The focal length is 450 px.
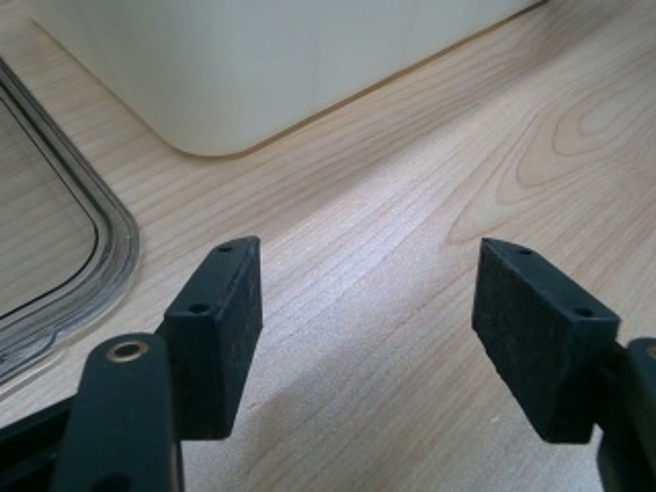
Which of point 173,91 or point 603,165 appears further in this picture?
point 603,165

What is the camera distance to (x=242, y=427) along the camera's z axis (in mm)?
113

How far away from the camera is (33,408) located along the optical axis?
0.11m

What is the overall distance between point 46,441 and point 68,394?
2.55 inches

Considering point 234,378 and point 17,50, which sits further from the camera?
point 17,50

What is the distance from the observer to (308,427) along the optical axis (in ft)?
0.37

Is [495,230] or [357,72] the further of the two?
[357,72]

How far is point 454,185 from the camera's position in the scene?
17.4cm

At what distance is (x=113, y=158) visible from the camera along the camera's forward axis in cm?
17.4

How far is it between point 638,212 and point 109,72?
0.21m

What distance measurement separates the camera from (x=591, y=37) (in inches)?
10.21

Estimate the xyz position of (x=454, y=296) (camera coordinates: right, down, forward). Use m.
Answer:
(0.040, 0.016, 0.141)

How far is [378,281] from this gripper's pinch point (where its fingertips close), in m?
0.03

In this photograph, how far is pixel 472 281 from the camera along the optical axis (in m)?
0.14

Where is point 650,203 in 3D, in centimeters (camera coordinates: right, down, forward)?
(12.5, -1.6, 17.2)

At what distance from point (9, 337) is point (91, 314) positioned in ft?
0.07

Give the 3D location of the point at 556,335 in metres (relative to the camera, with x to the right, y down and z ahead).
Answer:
(0.036, 0.014, 0.070)

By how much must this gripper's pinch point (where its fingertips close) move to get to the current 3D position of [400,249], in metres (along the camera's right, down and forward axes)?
(0.016, -0.007, 0.039)

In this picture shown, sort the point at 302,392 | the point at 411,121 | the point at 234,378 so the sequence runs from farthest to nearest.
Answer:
the point at 411,121
the point at 302,392
the point at 234,378

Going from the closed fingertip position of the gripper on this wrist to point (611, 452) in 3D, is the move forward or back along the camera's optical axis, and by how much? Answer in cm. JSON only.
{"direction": "back", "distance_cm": 4.9}

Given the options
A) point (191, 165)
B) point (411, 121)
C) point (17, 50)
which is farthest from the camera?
point (17, 50)

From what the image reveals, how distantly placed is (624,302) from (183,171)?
161mm

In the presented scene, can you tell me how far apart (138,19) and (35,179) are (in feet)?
0.24

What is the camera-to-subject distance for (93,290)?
13.3 centimetres

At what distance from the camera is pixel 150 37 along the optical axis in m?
0.14

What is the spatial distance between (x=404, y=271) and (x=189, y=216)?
0.08 meters

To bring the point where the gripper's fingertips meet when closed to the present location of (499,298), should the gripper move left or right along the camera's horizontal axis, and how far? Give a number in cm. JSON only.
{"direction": "right", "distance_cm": 2.5}
